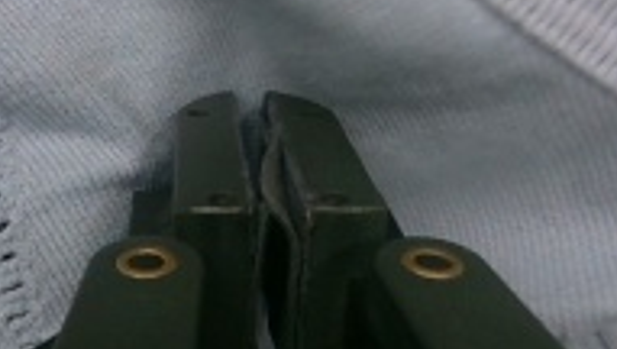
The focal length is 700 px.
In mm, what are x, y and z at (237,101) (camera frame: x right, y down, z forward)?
(-12, -12, 112)

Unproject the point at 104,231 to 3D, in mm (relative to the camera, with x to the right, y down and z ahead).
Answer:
(-33, 9, 109)

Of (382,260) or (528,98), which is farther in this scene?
(528,98)

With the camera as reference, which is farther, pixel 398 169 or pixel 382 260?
pixel 398 169

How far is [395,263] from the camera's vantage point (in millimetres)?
76

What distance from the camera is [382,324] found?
72 mm

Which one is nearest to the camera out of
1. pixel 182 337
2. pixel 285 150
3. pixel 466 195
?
pixel 182 337

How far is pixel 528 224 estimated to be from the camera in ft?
0.39

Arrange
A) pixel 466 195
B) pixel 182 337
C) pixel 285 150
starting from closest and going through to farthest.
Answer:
pixel 182 337, pixel 285 150, pixel 466 195

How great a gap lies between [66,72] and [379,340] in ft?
0.21

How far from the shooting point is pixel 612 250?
11.7cm

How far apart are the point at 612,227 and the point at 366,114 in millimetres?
42

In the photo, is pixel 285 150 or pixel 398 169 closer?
pixel 285 150

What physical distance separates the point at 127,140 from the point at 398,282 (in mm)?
55

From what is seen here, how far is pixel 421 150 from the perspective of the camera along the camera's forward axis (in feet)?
0.38

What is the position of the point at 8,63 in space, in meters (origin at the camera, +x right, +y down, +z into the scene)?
(-0.047, -0.018, 0.105)

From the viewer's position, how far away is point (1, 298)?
0.354 feet

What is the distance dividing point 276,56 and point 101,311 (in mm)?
59

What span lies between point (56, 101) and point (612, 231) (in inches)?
3.51

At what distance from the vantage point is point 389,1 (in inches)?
4.12

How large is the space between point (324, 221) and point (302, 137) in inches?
0.77

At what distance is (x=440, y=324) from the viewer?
2.66 inches

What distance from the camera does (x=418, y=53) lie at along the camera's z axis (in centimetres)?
10.7
